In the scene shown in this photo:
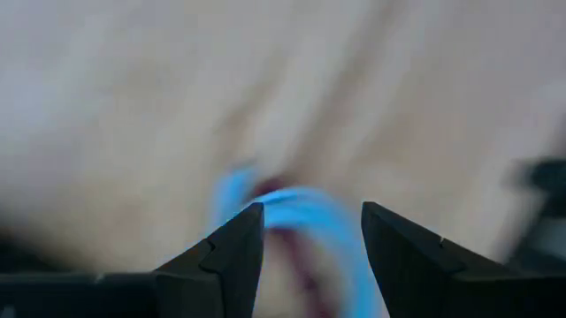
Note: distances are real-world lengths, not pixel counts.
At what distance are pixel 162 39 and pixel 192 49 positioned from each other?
2.5cm

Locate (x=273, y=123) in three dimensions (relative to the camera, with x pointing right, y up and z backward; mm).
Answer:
(-9, 30, -225)

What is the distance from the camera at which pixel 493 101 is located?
223 mm

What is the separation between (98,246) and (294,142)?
180mm

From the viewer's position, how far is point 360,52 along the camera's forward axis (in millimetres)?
221

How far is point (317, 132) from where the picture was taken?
225 mm

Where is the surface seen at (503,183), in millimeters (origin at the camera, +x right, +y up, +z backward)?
(175, -17, -227)

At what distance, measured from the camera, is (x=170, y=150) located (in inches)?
8.90

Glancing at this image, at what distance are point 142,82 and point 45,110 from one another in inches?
3.20

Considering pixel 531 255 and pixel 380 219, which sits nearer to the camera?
pixel 380 219

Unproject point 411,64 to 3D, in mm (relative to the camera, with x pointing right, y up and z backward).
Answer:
(98, 76, -222)

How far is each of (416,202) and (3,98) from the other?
33.8 cm

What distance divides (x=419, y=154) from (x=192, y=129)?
0.180 metres

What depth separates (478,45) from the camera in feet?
0.724

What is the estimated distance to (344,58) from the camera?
222 millimetres

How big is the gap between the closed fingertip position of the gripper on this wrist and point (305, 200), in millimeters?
119

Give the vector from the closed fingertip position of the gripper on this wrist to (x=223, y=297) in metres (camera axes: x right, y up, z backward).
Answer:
(-0.023, -0.010, 0.049)

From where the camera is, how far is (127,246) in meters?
0.230

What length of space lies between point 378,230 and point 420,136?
0.161 metres

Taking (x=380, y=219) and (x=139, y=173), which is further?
(x=139, y=173)

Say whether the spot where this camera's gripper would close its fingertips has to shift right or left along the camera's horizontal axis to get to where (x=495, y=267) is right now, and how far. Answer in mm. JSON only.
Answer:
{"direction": "right", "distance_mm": 35}

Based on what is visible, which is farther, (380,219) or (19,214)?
(19,214)

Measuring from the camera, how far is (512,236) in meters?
0.229

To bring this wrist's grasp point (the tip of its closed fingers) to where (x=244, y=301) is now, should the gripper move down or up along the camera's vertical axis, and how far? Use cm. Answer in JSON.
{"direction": "down", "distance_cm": 2.0}

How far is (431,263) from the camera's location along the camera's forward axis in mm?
64
